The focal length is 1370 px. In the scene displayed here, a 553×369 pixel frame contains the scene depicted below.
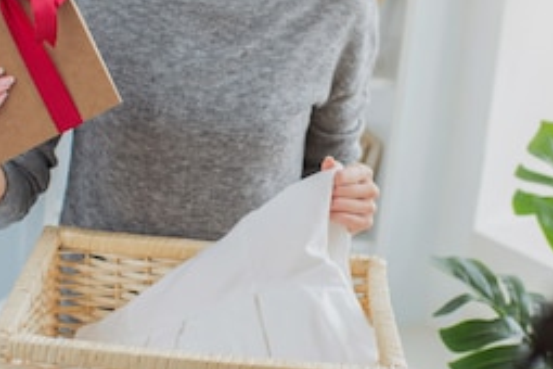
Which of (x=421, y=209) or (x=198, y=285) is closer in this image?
(x=198, y=285)

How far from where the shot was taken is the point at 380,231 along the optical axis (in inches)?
101

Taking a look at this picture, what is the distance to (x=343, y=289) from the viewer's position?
3.56 ft

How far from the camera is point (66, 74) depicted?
43.1 inches

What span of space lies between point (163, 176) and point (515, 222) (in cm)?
136

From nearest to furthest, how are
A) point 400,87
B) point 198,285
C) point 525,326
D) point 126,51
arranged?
1. point 198,285
2. point 126,51
3. point 525,326
4. point 400,87

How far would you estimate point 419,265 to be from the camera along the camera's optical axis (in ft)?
9.16

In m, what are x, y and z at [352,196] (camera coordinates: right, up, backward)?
(0.07, -0.01, -1.23)

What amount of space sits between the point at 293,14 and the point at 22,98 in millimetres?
417

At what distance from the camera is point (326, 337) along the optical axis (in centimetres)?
103

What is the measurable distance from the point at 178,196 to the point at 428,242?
1.42 m

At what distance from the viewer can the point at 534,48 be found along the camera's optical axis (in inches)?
101

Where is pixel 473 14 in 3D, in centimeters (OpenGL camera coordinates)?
(38, 33, -263)

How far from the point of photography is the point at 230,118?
140 centimetres

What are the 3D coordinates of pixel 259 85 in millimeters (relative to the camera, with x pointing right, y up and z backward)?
(-18, 102, -1415)

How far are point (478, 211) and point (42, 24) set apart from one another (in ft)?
5.49

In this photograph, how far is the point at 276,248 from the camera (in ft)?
3.62

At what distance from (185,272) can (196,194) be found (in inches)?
12.2

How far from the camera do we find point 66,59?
1.09 meters

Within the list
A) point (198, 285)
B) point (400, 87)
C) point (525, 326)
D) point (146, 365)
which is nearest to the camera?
point (146, 365)

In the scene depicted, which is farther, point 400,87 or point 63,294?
point 400,87

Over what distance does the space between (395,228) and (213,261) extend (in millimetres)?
1657
